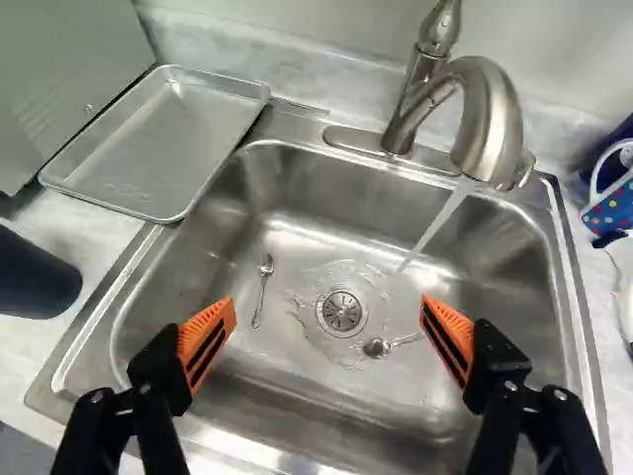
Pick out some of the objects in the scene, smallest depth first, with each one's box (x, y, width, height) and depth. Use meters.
1. metal faucet: [381, 0, 153, 190]; 0.177 m
2. metal baking tray: [39, 65, 231, 159]; 0.381 m
3. metal spoon: [363, 332, 62, 27]; 0.484 m
4. sink drain strainer: [316, 290, 51, 48]; 0.512 m
5. metal spoon: [251, 253, 23, 76]; 0.525 m
6. stainless steel sink: [26, 108, 582, 366]; 0.562 m

